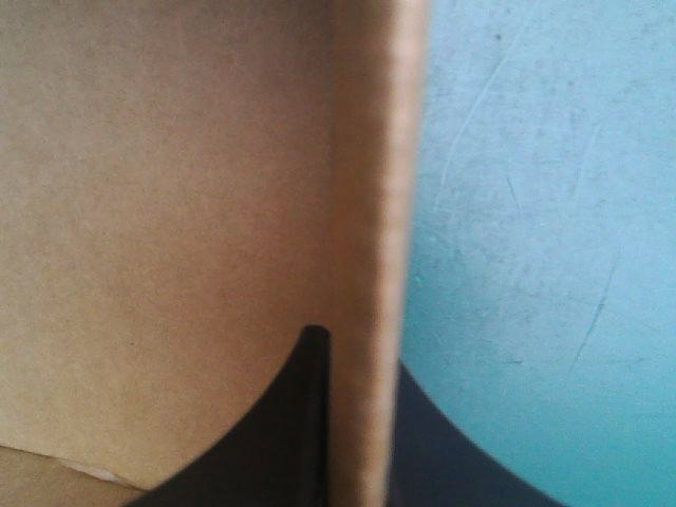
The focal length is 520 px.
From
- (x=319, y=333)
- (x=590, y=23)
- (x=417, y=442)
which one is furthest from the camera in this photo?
(x=590, y=23)

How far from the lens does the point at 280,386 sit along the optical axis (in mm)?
91

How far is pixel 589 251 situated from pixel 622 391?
5.5 centimetres

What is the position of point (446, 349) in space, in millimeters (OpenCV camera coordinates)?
(41, 46, 198)

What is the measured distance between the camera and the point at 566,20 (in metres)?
0.18

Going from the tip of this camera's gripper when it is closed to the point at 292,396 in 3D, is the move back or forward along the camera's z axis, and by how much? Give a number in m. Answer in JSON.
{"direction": "back", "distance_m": 0.035}

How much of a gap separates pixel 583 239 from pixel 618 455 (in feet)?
0.28

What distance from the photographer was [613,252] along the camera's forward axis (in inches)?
7.58

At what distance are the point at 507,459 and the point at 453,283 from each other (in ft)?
0.24

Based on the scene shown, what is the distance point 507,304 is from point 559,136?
0.210 feet

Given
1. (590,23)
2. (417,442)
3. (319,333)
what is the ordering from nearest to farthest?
(417,442) < (319,333) < (590,23)

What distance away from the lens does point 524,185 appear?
0.628ft

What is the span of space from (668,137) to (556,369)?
3.66 inches

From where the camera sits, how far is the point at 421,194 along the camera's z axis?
19.3 centimetres

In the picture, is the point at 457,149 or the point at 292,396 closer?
the point at 292,396

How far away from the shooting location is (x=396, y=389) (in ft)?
0.30

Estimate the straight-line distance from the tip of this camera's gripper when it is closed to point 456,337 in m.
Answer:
0.09

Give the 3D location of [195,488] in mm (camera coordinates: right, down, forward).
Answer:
(-17, 30, 62)

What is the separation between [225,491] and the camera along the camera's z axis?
0.200 feet

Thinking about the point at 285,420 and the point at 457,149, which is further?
the point at 457,149

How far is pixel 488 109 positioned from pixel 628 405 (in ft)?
0.40

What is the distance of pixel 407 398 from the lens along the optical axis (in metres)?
0.09

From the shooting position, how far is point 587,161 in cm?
19.0

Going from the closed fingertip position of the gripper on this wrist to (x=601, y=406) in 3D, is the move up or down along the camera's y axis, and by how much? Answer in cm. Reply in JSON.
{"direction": "down", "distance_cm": 3.5}

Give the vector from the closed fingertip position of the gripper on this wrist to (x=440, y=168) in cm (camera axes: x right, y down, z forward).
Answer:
(3.7, -5.4, 6.9)

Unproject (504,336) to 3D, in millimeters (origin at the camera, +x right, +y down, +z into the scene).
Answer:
(63, 40, 197)
